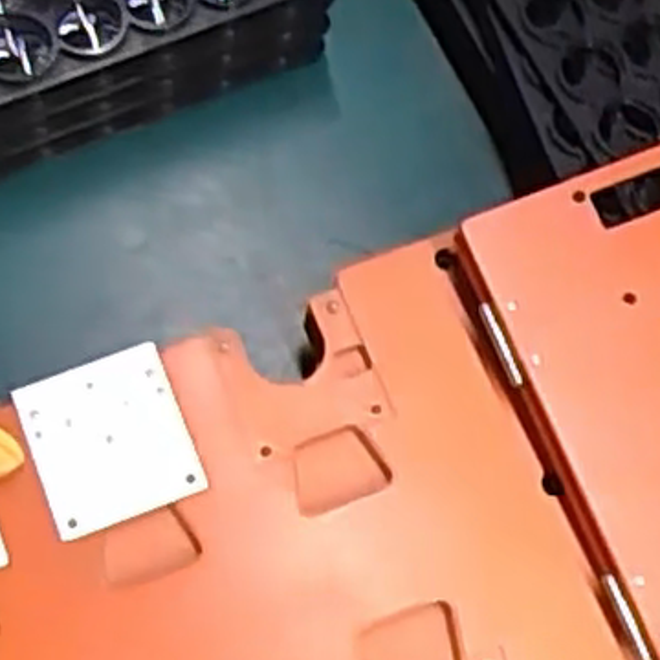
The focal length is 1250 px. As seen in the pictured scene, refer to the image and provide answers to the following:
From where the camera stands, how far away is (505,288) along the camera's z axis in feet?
1.233

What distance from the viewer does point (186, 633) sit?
14.02 inches

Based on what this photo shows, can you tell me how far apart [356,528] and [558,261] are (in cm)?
9.9

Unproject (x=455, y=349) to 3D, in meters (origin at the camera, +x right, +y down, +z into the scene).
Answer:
(0.039, 0.006, 0.391)

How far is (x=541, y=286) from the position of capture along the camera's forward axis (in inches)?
14.79

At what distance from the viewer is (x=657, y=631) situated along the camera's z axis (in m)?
0.357

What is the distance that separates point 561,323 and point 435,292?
0.138 ft

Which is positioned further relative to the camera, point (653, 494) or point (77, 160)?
point (77, 160)

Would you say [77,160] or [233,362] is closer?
[233,362]

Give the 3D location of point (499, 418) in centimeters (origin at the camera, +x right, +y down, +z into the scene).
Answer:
(5.1, 2.7, 38.5)

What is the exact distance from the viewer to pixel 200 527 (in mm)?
366

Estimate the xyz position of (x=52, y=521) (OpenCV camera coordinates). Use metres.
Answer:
(-0.080, 0.055, 0.359)

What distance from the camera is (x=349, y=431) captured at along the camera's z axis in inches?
14.94

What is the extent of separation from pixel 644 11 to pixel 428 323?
133 millimetres

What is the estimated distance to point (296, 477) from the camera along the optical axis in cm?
37.3

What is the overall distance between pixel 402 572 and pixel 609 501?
62 millimetres

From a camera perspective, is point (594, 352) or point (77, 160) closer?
point (594, 352)

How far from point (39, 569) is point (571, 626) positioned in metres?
0.153

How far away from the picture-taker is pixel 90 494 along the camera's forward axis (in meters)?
0.363

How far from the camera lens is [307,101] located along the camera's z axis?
45.3cm
